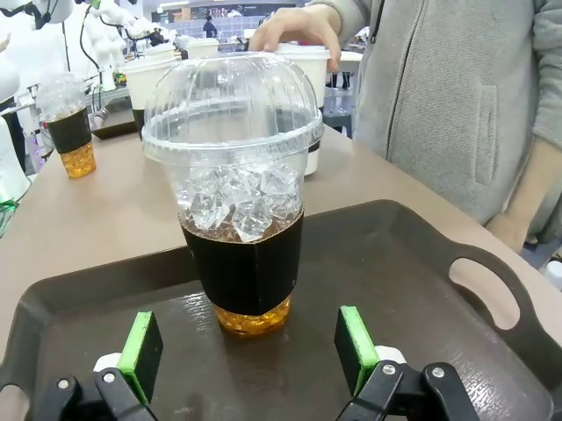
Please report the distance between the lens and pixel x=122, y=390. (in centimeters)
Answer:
approx. 8.0cm
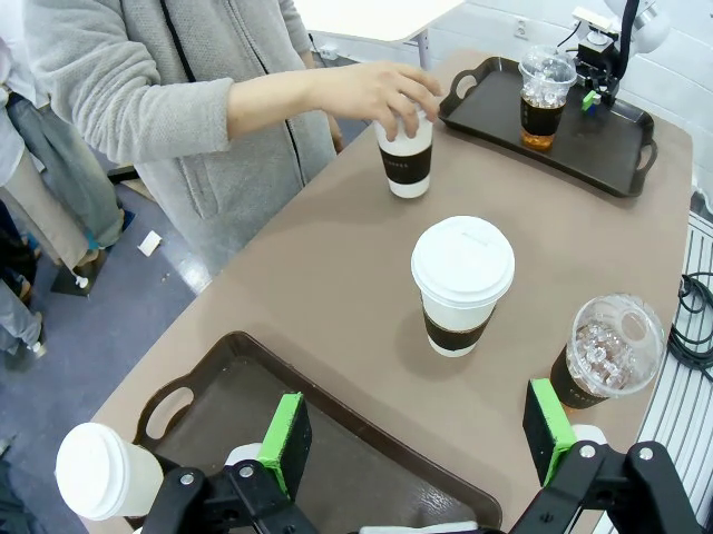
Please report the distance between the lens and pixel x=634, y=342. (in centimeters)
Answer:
approx. 28.4cm
